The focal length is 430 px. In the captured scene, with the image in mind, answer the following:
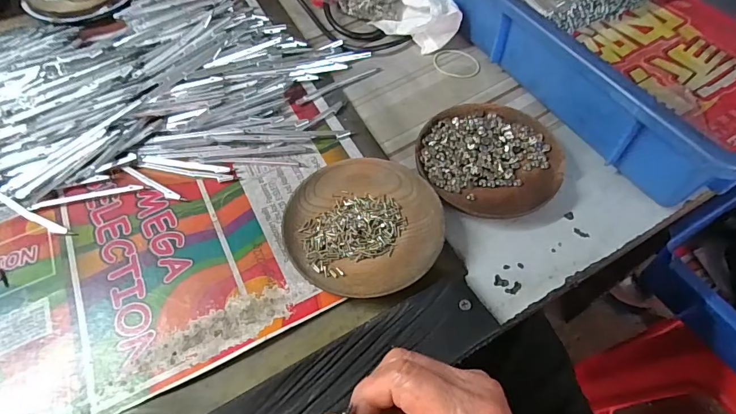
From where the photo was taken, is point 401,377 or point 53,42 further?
point 53,42

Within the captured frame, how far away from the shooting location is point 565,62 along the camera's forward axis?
340 mm

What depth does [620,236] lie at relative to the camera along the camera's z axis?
12.66 inches

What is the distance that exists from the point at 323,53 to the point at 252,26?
0.072 metres

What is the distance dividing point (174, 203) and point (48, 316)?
0.371 ft

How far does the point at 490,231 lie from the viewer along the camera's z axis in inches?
12.93

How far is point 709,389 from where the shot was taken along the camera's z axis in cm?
49.5

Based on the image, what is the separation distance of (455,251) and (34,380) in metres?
0.292

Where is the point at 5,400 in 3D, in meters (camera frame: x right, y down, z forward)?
(-0.225, 0.120, 0.265)

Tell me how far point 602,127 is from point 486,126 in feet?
0.295

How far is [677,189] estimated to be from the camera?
318 millimetres

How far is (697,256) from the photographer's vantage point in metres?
0.484

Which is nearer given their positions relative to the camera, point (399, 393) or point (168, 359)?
point (399, 393)

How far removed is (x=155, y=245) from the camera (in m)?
0.324

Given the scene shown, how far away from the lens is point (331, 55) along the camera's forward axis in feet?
1.404

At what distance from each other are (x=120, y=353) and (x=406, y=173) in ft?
0.773

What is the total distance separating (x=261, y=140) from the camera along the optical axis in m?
0.371

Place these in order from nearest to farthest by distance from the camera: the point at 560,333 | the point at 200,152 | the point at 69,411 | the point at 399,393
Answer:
the point at 399,393
the point at 69,411
the point at 200,152
the point at 560,333

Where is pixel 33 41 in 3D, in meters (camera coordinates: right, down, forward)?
(-0.336, -0.167, 0.428)

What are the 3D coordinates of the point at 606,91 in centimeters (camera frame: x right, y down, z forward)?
(17.6, -8.5, 31.5)

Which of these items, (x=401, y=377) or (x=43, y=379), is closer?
(x=401, y=377)

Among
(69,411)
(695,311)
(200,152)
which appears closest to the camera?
(69,411)

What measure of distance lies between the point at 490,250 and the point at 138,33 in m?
0.382
